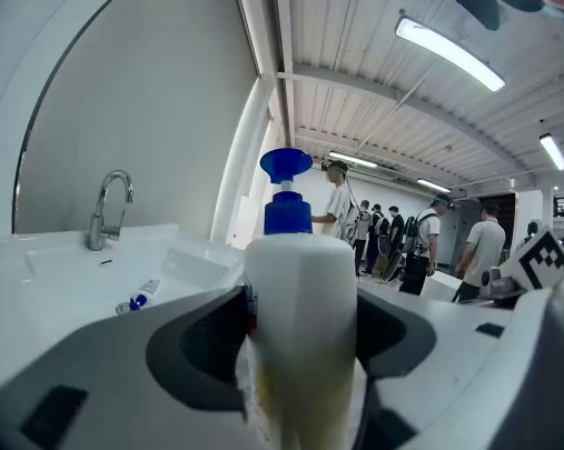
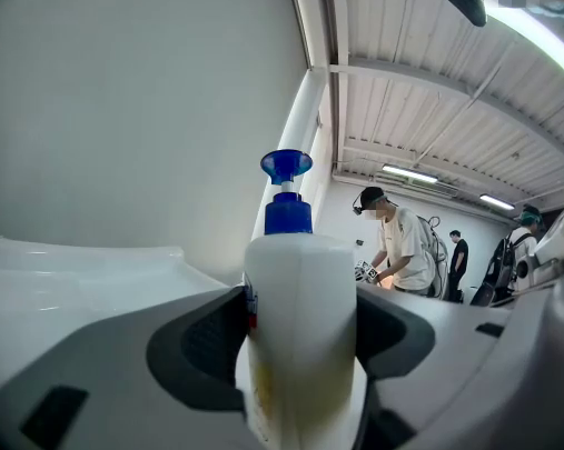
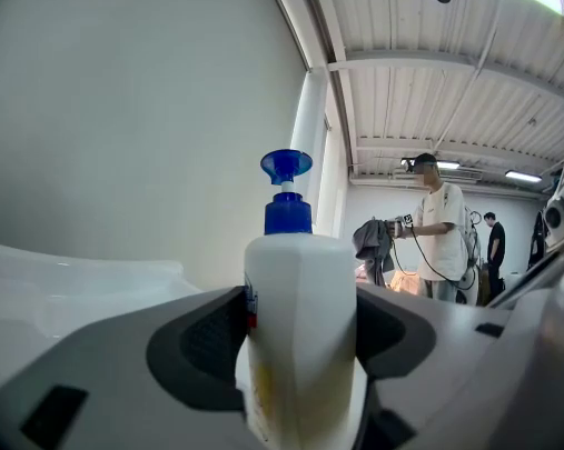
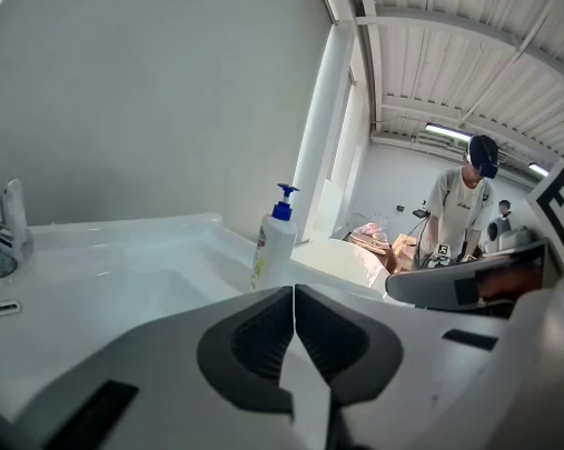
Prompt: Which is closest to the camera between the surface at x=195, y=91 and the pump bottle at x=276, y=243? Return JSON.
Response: {"answer": "pump bottle at x=276, y=243"}

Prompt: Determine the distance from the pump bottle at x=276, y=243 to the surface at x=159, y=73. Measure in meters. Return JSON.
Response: {"answer_m": 0.56}

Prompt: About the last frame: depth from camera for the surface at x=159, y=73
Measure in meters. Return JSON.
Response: {"answer_m": 0.30}

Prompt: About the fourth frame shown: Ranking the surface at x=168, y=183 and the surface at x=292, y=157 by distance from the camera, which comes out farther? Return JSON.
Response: {"answer": "surface at x=292, y=157"}

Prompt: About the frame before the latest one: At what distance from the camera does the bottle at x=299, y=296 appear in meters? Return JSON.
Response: {"answer_m": 0.08}

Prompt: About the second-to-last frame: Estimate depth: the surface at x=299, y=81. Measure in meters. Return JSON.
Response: {"answer_m": 1.10}

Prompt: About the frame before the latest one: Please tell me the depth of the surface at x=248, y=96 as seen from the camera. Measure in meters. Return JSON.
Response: {"answer_m": 0.66}

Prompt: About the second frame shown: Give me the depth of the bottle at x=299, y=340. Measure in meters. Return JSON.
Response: {"answer_m": 0.07}

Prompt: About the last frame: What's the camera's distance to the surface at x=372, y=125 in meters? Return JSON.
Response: {"answer_m": 2.84}

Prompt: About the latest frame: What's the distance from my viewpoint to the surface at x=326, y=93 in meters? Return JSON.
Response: {"answer_m": 0.98}

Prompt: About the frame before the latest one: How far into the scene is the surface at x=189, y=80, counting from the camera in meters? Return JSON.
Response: {"answer_m": 0.40}

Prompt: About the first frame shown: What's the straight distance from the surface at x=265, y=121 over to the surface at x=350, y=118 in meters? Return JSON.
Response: {"answer_m": 1.41}

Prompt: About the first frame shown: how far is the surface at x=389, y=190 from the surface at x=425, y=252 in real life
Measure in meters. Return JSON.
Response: {"answer_m": 2.81}

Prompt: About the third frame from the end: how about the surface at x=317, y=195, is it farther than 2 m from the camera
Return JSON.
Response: {"answer": true}

